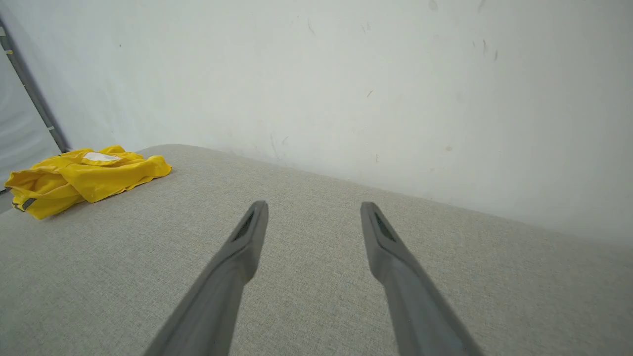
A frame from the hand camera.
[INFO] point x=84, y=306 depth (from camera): 221 mm.
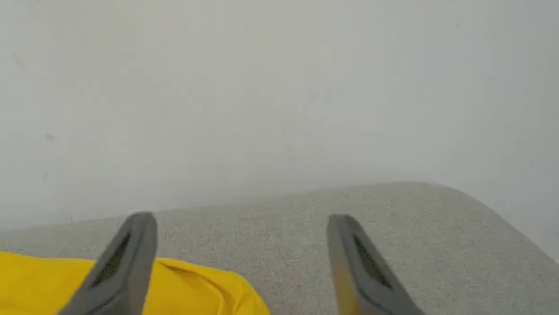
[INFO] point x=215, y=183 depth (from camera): 538 mm.
